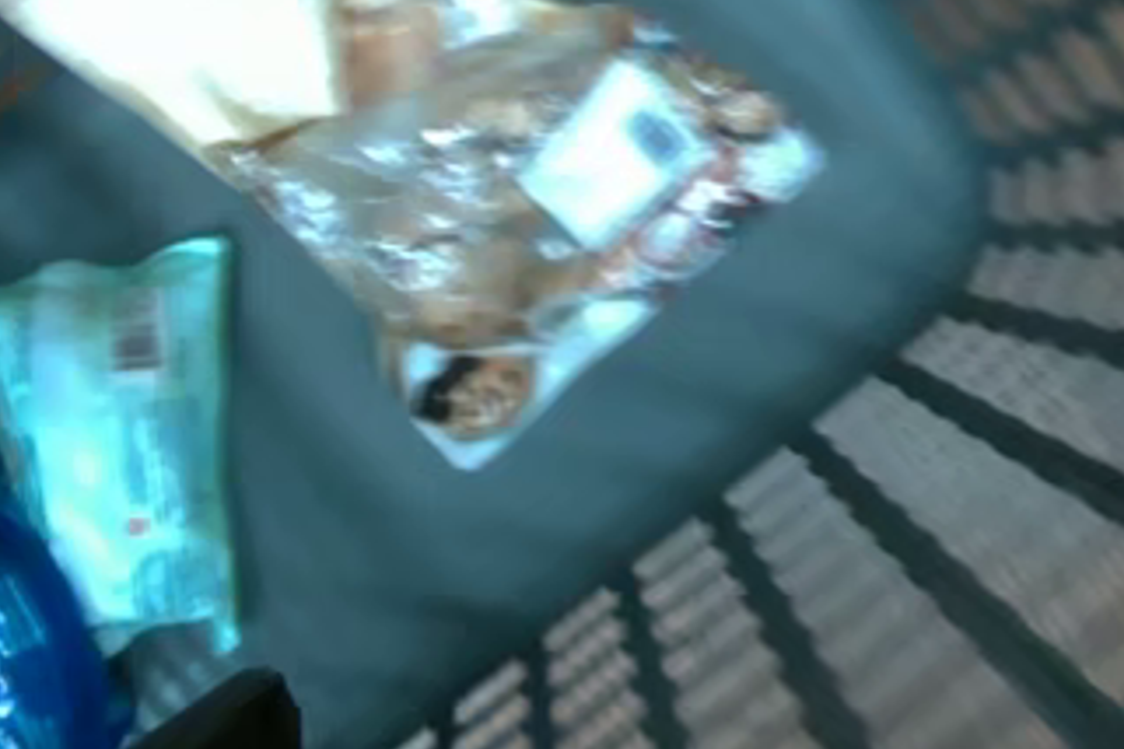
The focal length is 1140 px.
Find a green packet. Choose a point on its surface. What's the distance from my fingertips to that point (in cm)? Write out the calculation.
Where the fingertips would meet: at (682, 734), depth ≈ 9.5 cm
Green packet: at (96, 341), depth ≈ 33.6 cm
Ahead = object depth - fingertip depth = 33.6 - 9.5 = 24.1 cm
Right of the fingertips ≈ -17.7 cm
Down from the fingertips ≈ -3.1 cm
Straight-line distance = sqrt(ahead^2 + right^2 + down^2) = sqrt(24.1^2 + (-17.7)^2 + (-3.1)^2) = 30.1 cm
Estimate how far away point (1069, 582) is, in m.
0.22
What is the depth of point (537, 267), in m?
0.35
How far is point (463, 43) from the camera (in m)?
0.33
